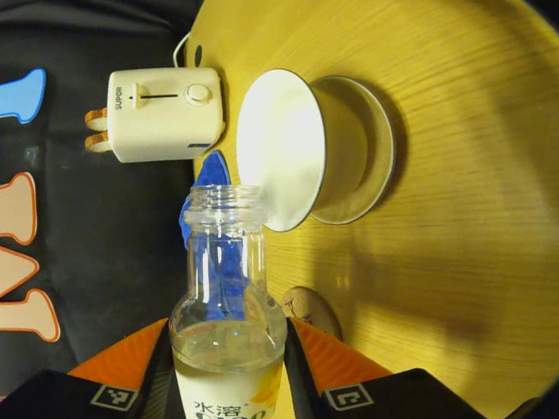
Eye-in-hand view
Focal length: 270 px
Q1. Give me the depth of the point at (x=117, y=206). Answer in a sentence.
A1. From the viewpoint of this photo, the point at (x=117, y=206) is 406 mm away.

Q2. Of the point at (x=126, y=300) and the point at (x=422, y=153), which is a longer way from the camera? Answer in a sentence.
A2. Out of the point at (x=126, y=300) and the point at (x=422, y=153), the one further from the camera is the point at (x=126, y=300).

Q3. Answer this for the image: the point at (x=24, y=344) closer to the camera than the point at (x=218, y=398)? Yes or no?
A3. no

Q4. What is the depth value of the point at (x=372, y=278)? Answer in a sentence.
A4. From where the picture was taken, the point at (x=372, y=278) is about 142 mm away.

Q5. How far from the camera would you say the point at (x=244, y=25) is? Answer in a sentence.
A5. The estimated depth of the point at (x=244, y=25) from the camera is 248 mm.

